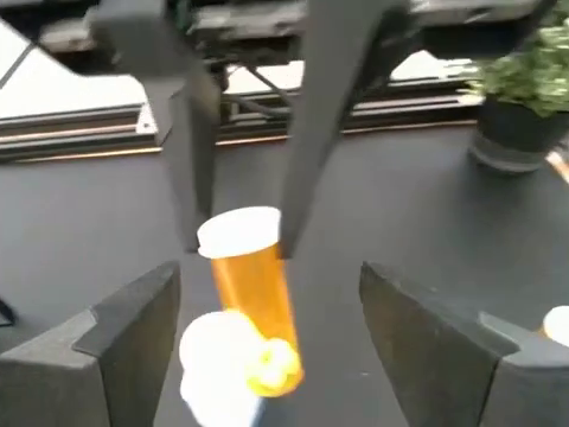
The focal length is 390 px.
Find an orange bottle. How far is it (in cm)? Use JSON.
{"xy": [251, 291], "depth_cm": 12.7}
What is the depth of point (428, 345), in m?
0.073
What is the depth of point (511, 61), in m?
0.283
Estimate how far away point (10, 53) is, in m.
2.791
